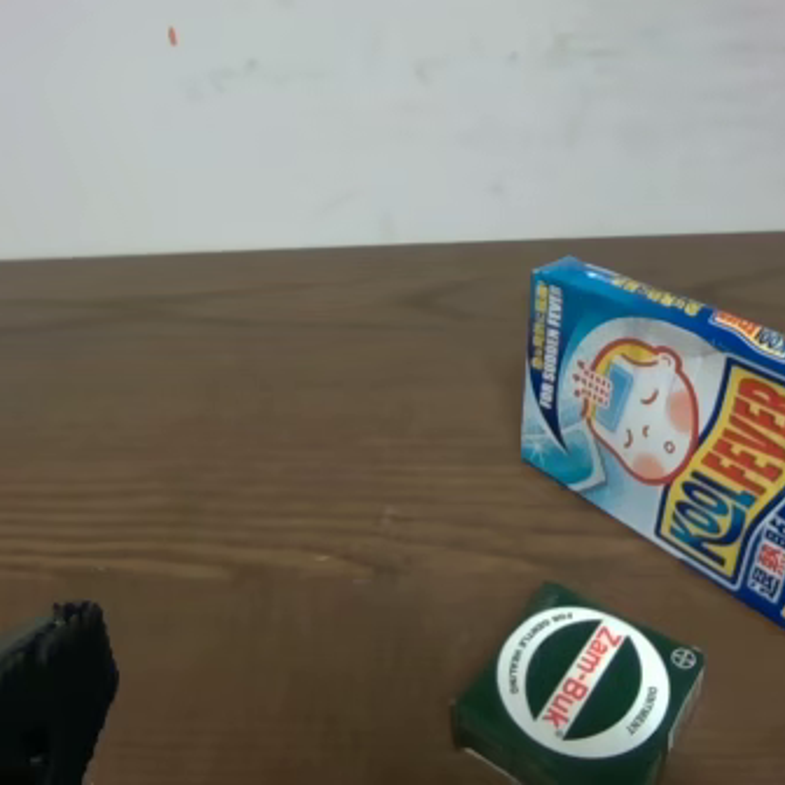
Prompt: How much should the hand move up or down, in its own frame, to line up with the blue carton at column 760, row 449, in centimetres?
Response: down 7.6 cm

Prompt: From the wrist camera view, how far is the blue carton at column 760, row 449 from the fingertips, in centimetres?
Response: ~21.3 cm

